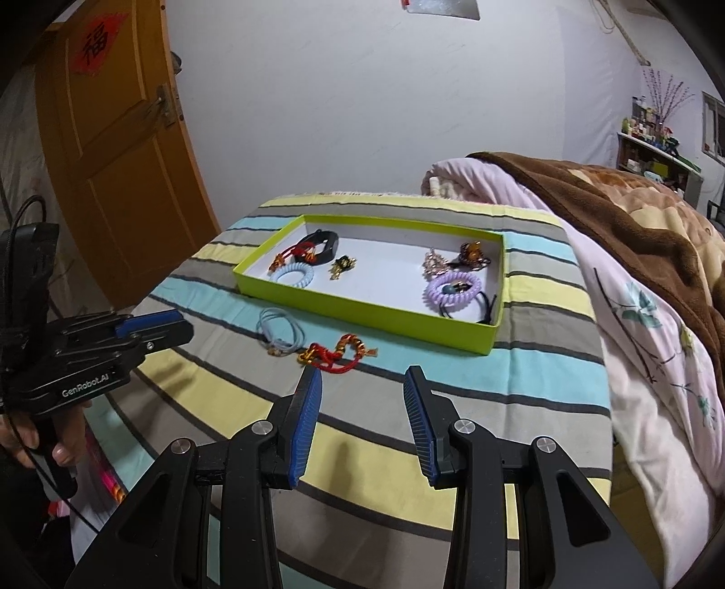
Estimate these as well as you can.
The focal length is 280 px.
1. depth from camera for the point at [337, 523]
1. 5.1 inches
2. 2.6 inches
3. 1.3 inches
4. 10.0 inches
1
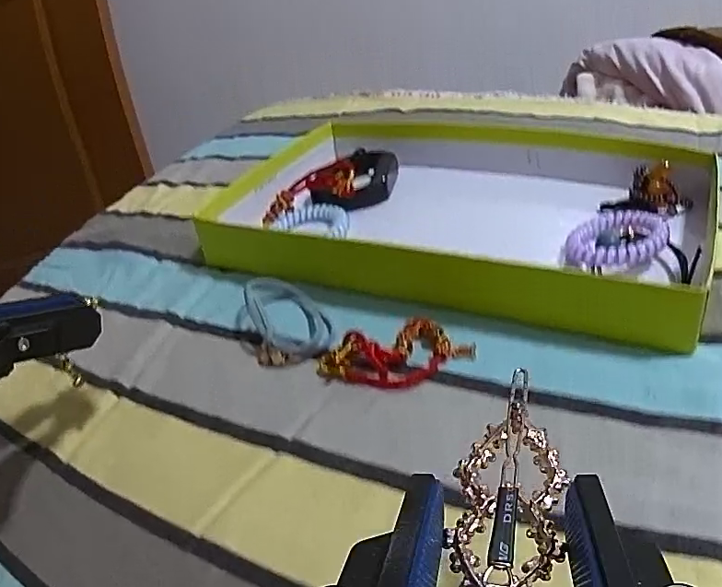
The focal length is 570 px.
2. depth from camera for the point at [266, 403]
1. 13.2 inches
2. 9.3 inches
2
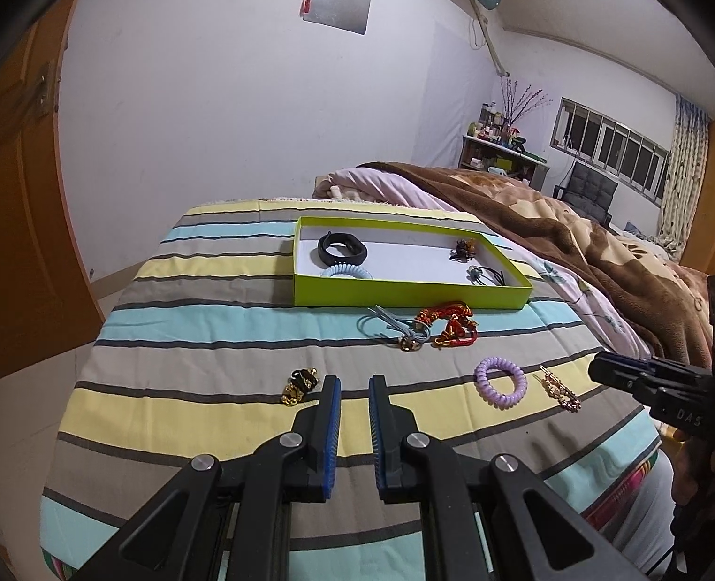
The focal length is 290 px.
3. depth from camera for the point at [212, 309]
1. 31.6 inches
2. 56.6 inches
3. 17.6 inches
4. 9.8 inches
4
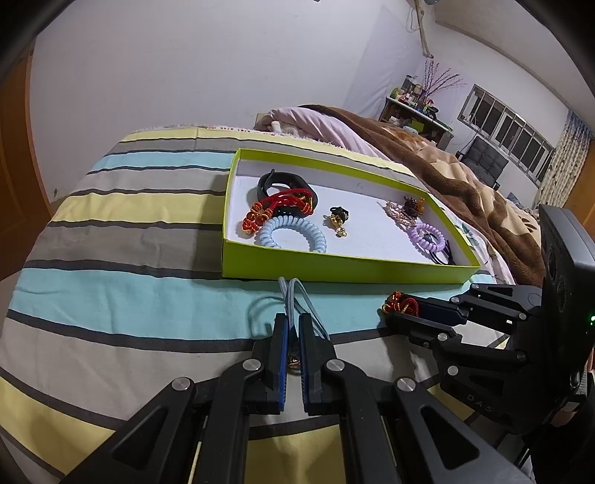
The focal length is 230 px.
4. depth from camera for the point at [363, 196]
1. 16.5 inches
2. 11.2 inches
2
